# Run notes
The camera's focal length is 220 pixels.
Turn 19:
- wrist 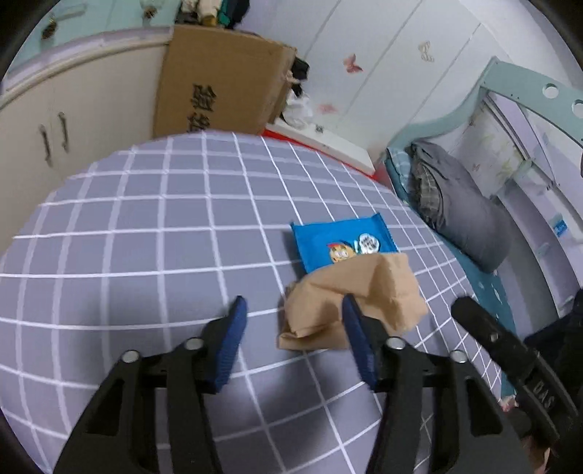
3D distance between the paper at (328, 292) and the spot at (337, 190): 15.1 cm
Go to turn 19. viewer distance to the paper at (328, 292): 12.7 cm
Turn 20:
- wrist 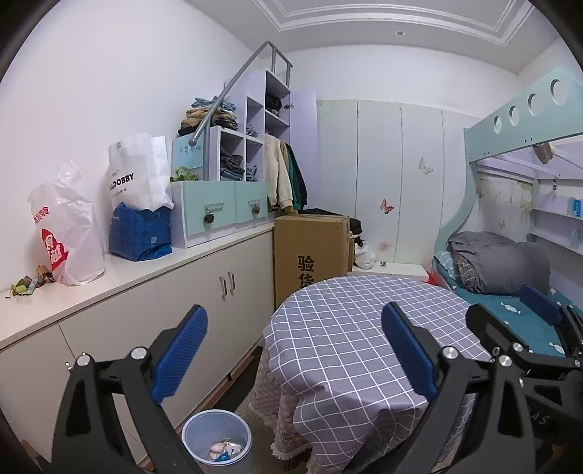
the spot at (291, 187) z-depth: 151.8 cm
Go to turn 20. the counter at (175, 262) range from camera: 71.3 cm
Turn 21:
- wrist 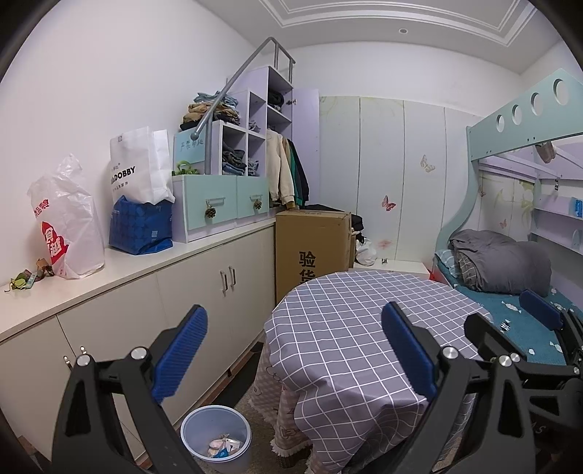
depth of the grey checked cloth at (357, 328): 43.4 cm
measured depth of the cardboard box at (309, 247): 132.9 cm
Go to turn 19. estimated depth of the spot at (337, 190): 24.6 cm
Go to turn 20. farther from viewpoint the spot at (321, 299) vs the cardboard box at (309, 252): the cardboard box at (309, 252)
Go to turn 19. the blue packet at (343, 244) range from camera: 16.1 cm
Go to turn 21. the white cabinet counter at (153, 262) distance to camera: 62.6 cm
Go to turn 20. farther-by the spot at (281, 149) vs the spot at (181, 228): 66.9 cm
